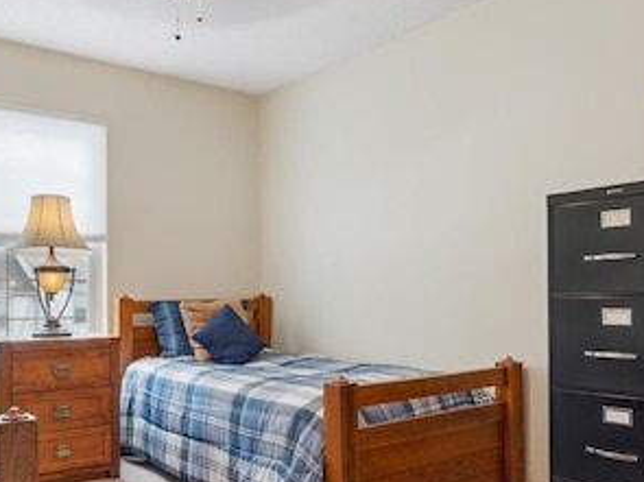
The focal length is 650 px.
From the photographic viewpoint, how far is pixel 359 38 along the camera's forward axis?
3777 millimetres

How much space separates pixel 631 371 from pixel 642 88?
1264mm

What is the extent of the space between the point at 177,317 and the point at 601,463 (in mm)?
2674

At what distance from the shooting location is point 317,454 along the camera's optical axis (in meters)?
2.32

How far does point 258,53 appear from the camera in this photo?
3963mm

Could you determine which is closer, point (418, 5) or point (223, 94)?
point (418, 5)

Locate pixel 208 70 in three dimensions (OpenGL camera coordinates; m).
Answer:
(-0.75, 1.09, -4.28)

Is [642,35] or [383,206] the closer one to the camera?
[642,35]

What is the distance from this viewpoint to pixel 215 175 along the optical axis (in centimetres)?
457

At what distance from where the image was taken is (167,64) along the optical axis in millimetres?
4136

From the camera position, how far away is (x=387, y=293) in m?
3.73

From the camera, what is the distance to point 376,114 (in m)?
3.89

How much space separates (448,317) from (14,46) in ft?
9.45

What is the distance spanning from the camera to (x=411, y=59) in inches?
145

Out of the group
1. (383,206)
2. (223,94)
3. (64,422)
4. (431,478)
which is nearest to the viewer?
(431,478)

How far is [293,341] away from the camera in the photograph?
14.5 feet

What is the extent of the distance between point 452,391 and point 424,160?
1.39 metres

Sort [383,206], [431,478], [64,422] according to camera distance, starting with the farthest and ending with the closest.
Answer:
[383,206] → [64,422] → [431,478]

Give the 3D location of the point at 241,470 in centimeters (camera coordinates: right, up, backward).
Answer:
(-35, -99, -271)

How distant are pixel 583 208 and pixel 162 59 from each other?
2.81 meters

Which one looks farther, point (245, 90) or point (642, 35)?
point (245, 90)

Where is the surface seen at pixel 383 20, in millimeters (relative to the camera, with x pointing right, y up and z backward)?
(310, 1145, -3546)

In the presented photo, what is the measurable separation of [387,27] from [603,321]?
2.14 meters
